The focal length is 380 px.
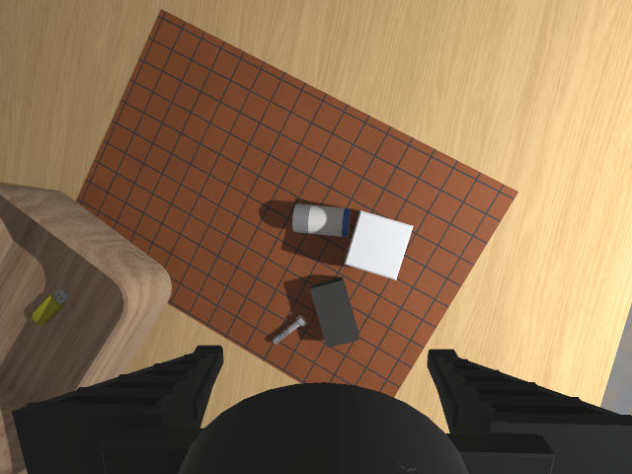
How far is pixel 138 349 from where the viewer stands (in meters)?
0.393

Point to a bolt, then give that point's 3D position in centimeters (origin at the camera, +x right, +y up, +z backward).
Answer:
[290, 329], at (-2.4, -8.8, -35.9)

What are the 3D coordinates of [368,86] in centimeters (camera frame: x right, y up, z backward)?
(4.8, 13.7, -34.2)

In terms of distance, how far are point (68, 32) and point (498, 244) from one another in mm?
467

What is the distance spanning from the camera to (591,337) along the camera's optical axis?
0.329 metres

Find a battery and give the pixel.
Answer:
[321,220]

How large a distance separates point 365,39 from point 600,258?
281 millimetres

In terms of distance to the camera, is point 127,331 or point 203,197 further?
point 203,197

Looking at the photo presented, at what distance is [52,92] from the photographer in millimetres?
388

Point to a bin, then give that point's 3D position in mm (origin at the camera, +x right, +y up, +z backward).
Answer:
[84,314], at (-243, -81, -395)

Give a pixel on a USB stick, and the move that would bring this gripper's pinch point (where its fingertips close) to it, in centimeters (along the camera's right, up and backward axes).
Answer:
[50,307], offset (-27.7, -3.0, -25.3)

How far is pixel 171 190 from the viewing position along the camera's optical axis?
375 millimetres

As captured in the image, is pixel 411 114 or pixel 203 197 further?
pixel 203 197

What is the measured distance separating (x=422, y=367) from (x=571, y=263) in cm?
16.0

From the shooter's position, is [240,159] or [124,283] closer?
[124,283]

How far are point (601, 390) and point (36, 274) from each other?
561mm

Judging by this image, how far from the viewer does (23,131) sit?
39.6 centimetres

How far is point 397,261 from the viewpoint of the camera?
0.995 ft

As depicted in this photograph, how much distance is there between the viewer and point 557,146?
1.060 feet

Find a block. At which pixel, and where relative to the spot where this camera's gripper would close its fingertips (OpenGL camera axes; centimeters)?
[378, 245], offset (4.8, 3.6, -16.9)

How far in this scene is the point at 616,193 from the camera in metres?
0.319

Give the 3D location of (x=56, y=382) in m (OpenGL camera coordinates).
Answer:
(-0.279, -0.157, -0.405)
